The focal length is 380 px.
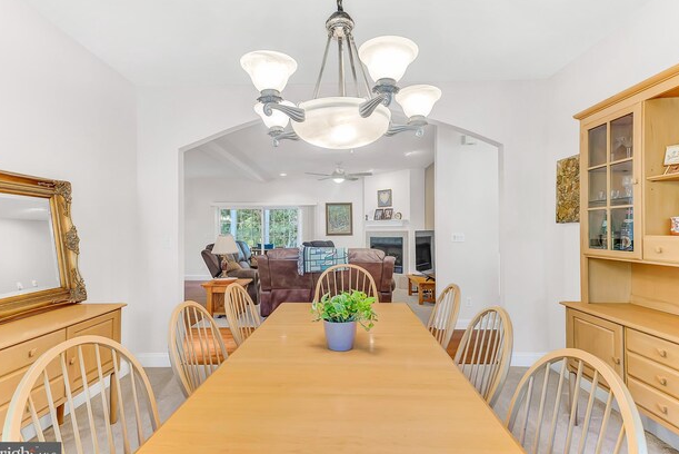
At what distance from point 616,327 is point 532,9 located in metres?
1.97

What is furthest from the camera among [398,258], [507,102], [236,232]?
[236,232]

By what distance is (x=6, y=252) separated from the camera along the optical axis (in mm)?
2098

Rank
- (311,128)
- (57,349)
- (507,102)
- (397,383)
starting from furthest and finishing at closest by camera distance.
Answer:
(507,102) → (311,128) → (397,383) → (57,349)

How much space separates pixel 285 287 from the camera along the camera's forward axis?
5171 millimetres

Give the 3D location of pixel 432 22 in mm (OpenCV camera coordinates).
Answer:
(615, -1342, 2490)

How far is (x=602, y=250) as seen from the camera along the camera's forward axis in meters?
2.39

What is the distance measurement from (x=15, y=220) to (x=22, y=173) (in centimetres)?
31

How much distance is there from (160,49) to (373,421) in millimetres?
2960

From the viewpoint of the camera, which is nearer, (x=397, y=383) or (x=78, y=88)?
(x=397, y=383)

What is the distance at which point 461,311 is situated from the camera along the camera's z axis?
4.57 meters

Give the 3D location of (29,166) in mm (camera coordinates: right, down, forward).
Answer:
(-1895, -369, 2309)

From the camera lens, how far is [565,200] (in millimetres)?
3129

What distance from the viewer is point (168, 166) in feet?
11.4

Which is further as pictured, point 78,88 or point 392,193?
point 392,193

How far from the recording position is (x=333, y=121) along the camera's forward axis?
1.59 m

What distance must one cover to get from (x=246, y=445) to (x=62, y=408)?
209 centimetres

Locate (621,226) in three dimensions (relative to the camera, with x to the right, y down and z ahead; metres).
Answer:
(1.70, 0.00, 2.27)

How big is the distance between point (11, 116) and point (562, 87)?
395cm

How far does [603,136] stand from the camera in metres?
2.39

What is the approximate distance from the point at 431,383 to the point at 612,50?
2748mm

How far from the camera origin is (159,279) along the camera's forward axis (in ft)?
11.4

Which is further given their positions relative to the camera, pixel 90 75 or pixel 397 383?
pixel 90 75
